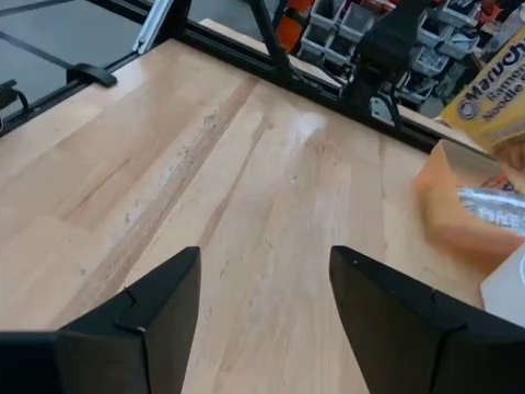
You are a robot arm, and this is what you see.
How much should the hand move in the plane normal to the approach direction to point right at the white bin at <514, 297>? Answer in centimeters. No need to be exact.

27 centimeters right, then 16 centimeters down

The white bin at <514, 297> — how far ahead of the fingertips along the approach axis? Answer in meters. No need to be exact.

0.20 meters

